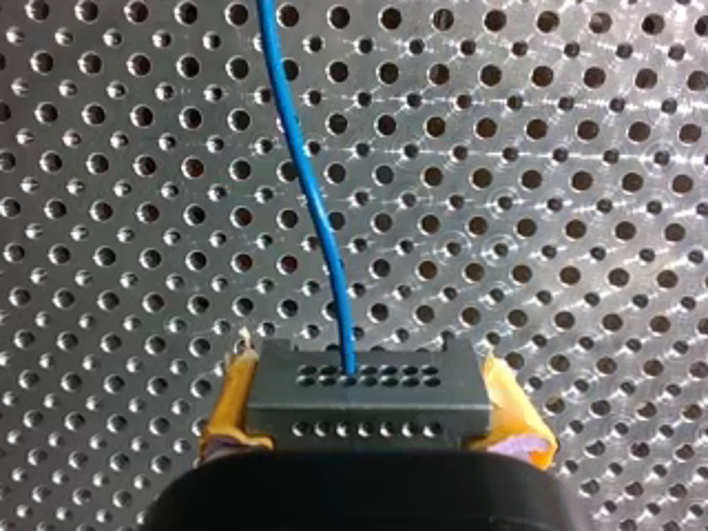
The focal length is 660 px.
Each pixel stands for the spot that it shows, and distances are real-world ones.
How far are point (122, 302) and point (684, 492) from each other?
270 millimetres

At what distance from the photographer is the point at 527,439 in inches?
4.34

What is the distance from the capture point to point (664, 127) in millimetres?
266

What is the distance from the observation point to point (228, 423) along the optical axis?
0.11 m

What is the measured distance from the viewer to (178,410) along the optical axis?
0.31 meters

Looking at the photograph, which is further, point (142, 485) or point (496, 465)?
point (142, 485)

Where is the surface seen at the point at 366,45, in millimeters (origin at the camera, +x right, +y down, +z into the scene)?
(5, -87, 268)

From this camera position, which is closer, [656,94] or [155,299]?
[656,94]

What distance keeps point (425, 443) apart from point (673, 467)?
0.24 metres

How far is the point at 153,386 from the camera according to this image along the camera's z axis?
1.013ft

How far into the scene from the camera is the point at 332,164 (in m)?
0.28

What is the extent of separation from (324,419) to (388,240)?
17.7 cm

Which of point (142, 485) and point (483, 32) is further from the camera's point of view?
point (142, 485)

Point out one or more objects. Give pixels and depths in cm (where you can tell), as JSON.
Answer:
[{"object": "dark connector", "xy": [372, 388], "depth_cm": 11.4}, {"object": "blue cable", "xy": [313, 189]}]

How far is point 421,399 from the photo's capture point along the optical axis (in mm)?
111

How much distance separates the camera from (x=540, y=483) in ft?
0.26

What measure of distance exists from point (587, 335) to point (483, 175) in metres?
0.08

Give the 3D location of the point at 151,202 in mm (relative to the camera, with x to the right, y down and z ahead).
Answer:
(-86, -27, 285)
